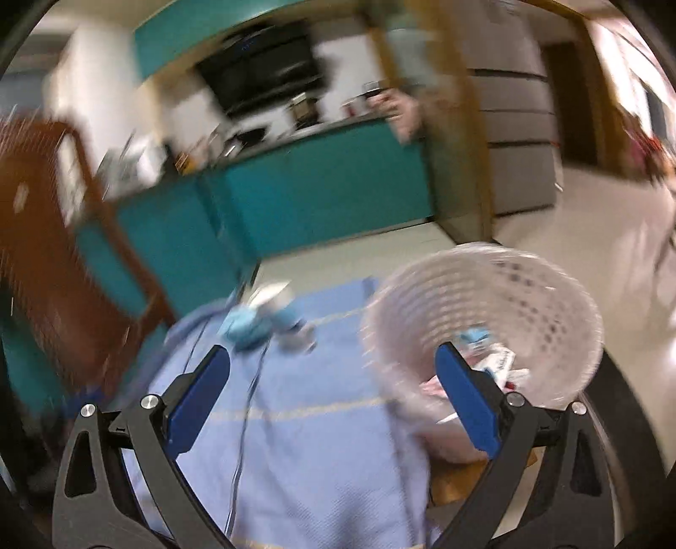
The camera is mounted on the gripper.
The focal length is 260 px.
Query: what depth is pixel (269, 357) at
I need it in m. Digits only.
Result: 0.345
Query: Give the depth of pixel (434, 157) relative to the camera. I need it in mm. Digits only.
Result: 1305
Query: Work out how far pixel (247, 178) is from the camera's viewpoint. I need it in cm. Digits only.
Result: 153.9
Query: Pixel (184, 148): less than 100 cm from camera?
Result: no
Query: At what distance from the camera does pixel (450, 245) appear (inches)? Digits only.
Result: 53.3
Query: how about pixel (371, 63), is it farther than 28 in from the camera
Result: yes
